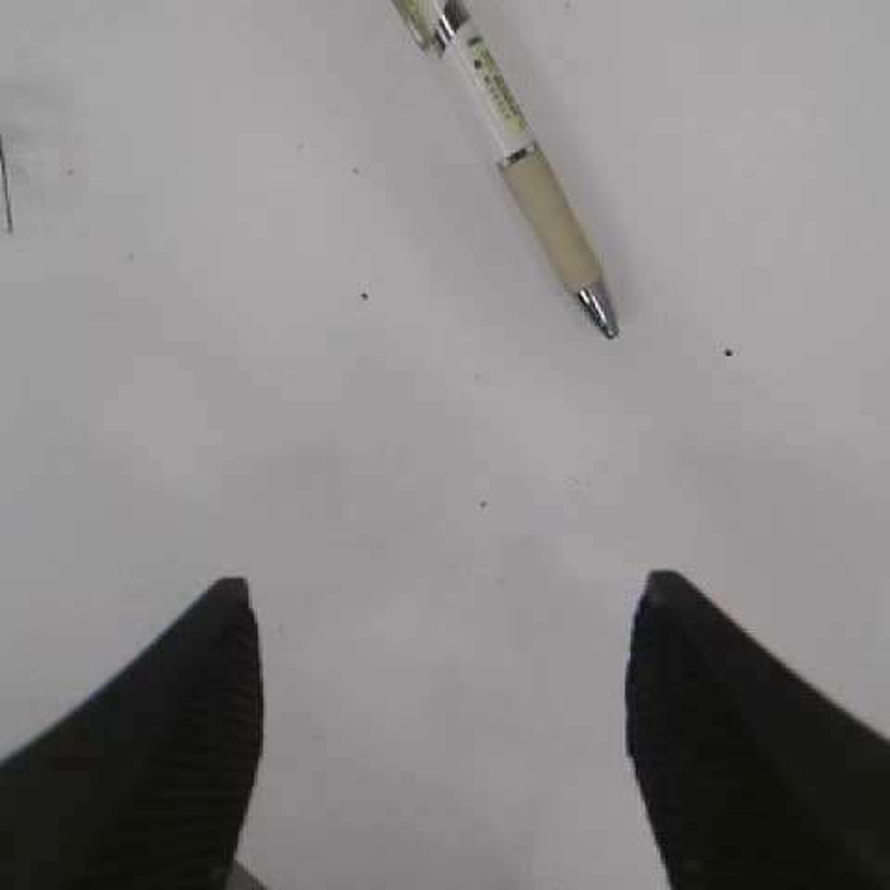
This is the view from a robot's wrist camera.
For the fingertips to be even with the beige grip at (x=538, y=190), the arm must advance 13 cm.
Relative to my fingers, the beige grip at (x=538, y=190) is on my right.
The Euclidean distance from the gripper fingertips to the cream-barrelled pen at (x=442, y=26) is 16 cm.
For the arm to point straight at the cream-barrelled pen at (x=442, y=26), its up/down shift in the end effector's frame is 7 cm up.
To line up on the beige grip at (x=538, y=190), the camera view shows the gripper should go up.
